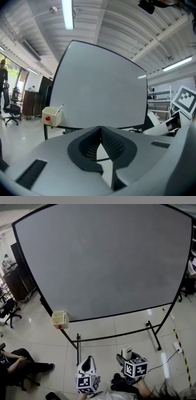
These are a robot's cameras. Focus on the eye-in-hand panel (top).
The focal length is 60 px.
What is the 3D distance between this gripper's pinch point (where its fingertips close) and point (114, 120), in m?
0.469

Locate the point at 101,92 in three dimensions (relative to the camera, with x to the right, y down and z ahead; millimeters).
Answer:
(25, -52, 499)

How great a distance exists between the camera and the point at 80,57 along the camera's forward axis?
1.518 feet

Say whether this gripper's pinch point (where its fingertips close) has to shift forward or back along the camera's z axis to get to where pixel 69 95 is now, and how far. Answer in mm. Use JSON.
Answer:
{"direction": "forward", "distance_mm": 321}

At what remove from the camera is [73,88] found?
17.39 inches

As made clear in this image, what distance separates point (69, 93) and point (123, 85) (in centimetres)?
52.3

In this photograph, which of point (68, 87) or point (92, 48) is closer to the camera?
point (68, 87)

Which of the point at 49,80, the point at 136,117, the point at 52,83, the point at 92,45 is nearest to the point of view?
the point at 52,83

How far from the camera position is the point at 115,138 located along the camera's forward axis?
6.4 cm

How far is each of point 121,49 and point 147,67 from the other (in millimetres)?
1482

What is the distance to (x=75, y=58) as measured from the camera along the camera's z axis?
45.2cm

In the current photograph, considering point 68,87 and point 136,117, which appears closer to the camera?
point 68,87

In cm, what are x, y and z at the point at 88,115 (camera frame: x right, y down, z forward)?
(-7.8, 14.0, 46.2)

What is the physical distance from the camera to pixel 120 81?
0.559 m

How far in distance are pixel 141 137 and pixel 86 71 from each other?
0.531 meters

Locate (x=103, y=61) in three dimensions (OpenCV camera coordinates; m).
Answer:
(0.056, -0.369, 0.522)

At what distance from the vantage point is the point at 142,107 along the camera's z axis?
2.120 ft

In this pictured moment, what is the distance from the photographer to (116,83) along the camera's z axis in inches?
21.46

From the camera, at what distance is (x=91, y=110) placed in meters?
0.471

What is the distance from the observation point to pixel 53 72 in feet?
10.043

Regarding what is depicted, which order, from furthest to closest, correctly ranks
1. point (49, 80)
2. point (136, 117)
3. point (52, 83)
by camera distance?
1. point (49, 80)
2. point (136, 117)
3. point (52, 83)

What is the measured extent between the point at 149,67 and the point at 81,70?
2.937 metres

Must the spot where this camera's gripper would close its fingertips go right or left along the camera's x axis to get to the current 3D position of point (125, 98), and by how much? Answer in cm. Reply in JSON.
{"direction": "right", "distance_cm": 26.7}

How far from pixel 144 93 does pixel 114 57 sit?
2.023 ft

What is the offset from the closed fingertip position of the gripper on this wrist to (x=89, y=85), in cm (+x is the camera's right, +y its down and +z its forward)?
(-8.4, -15.4, 36.7)

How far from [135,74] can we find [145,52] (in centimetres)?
146.7

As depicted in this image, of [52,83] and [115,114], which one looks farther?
[115,114]
